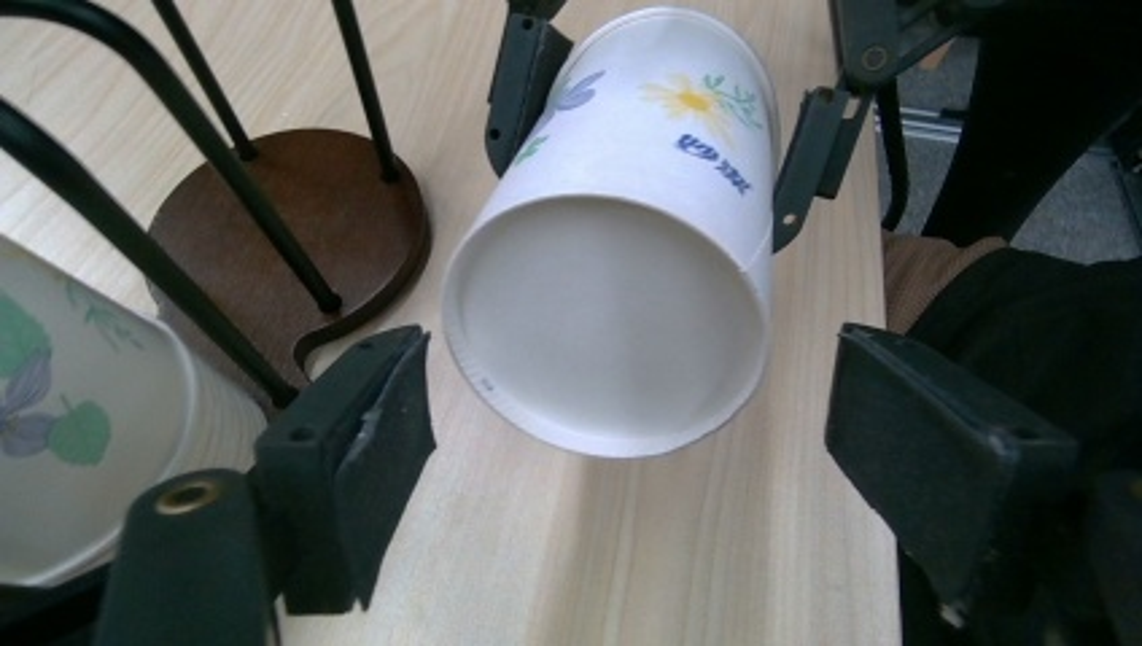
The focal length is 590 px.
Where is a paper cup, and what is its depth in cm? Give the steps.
Location: (607, 278)
Endpoints: (475, 225), (769, 237)
Size in pixels = √((769 - 475)² + (237 - 225)²) = 294 px
Physical size ≈ 4.6 cm
Distance from the camera = focal length · physical size / size in pixels = 590 · 4.6 / 294 = 9.2 cm
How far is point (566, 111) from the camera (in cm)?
10.7
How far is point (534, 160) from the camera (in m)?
0.10
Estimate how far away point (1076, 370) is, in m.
0.25
